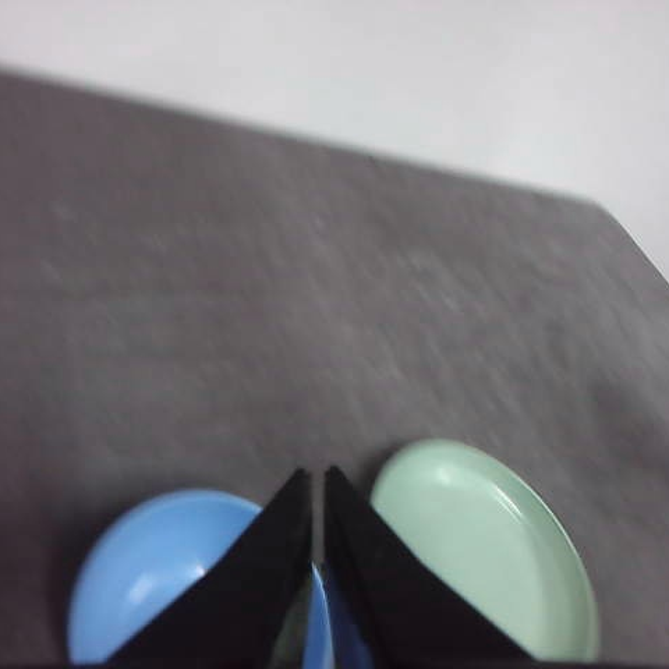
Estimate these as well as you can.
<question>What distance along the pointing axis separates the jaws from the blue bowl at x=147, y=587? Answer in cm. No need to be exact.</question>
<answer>18 centimetres</answer>
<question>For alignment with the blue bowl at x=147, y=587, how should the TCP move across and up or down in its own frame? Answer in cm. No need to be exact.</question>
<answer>left: 10 centimetres, then down: 19 centimetres</answer>
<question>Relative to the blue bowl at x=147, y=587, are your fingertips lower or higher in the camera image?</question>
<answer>higher</answer>
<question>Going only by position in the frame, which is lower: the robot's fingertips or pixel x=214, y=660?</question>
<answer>pixel x=214, y=660</answer>
